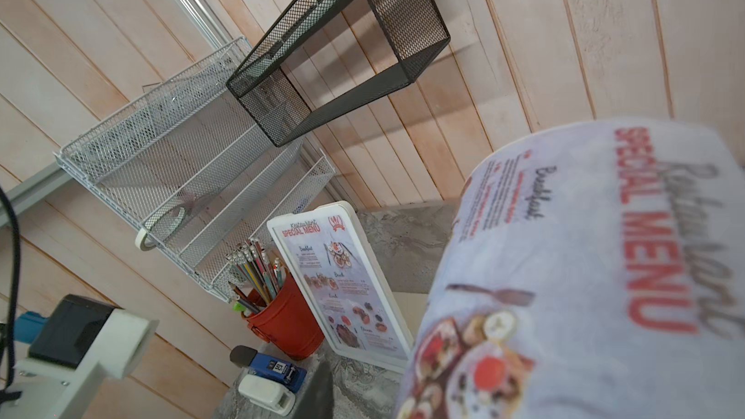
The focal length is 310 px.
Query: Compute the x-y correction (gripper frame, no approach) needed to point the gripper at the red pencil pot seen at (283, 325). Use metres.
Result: Left: 0.151 metres, down: 0.292 metres.
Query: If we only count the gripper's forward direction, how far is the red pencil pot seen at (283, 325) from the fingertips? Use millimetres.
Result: Approximately 292 millimetres.
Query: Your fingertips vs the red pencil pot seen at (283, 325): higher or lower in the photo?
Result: Lower.
